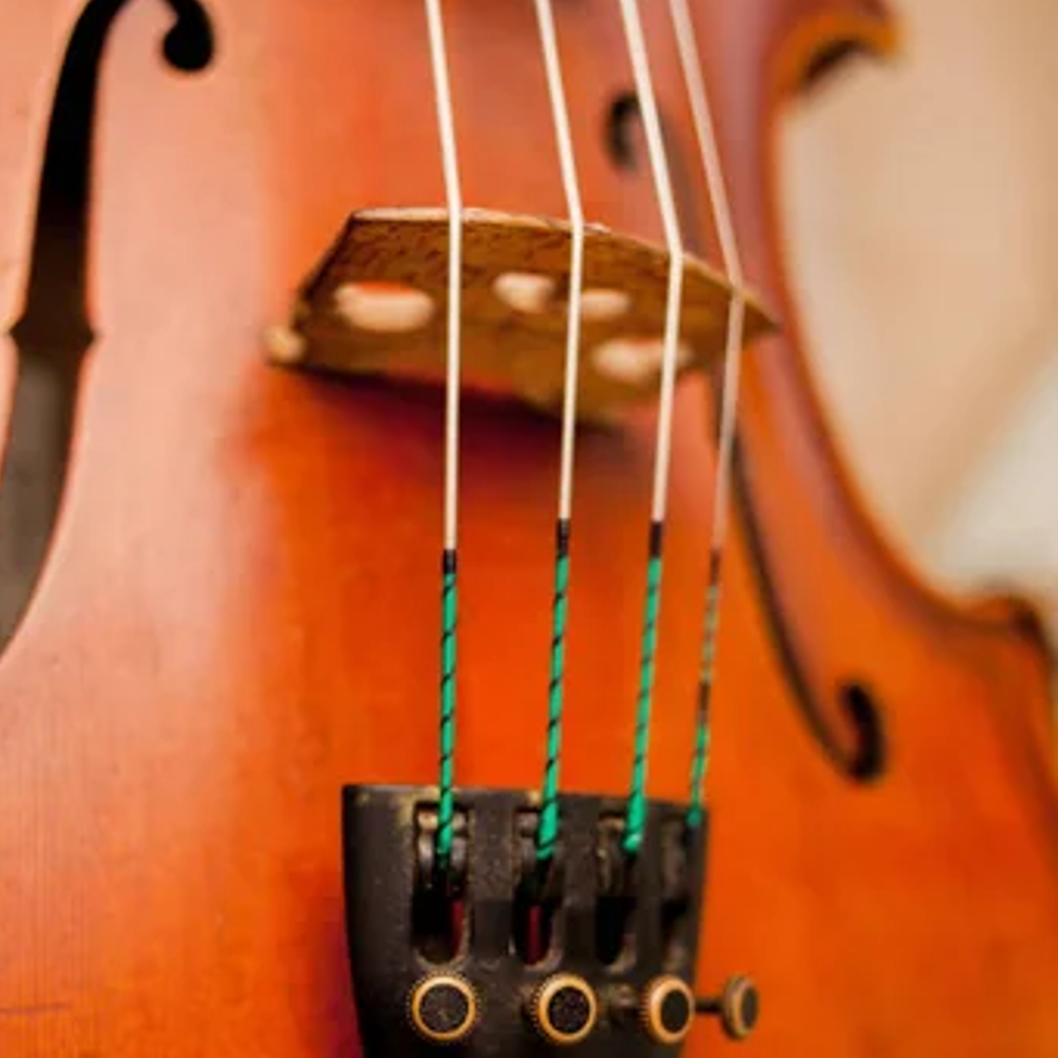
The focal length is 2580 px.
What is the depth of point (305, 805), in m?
0.215
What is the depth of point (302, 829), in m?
0.214
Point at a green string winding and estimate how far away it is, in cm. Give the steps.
Position in the image: (556, 699)
Edge pixels: (544, 864), (566, 522)
Apparent size = sqrt((566 - 544)^2 + (864 - 522)^2) = 343 px
Physical size ≈ 2.7 cm
Depth = focal length * physical size / apparent size = 2580 * 2.7 / 343 = 20.3 cm
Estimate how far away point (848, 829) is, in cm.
24.6
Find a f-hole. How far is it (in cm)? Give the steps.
Position in the image: (848, 693)
Edge pixels: (625, 91), (848, 774)
Apparent size = sqrt((848 - 625)^2 + (774 - 91)^2) = 718 px
Physical size ≈ 7.1 cm
Depth = focal length * physical size / apparent size = 2580 * 7.1 / 718 = 25.5 cm
